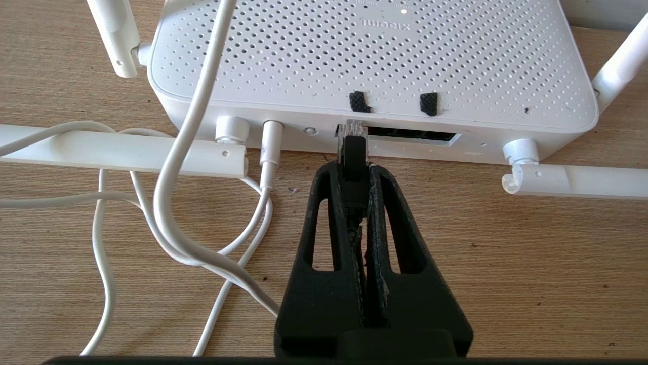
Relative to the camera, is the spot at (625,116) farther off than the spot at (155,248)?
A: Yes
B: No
A: Yes
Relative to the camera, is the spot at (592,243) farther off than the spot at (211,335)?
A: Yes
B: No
A: Yes
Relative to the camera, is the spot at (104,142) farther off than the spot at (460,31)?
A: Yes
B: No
B: No
